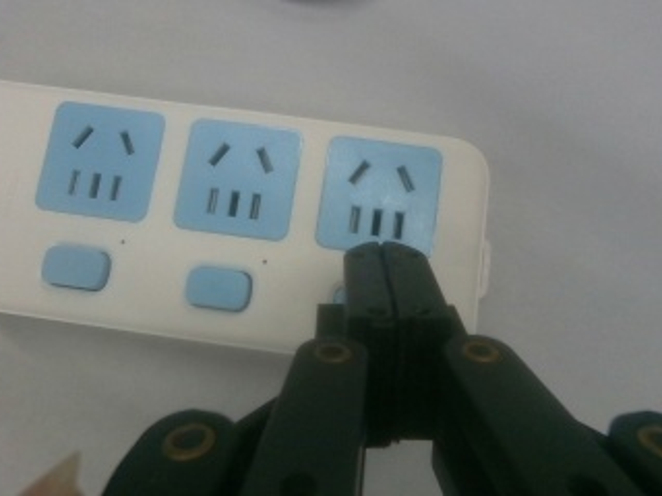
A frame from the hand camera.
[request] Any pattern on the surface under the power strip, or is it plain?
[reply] plain, no pattern
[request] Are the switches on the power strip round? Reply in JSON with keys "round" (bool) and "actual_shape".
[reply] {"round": false, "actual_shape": "rounded rectangle"}
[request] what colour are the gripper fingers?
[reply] black
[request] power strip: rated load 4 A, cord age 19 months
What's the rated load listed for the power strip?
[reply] The power strip's rated load is listed as 4 A.
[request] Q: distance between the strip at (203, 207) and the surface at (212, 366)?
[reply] around 5.8 cm
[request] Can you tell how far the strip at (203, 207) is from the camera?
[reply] around 13.3 cm
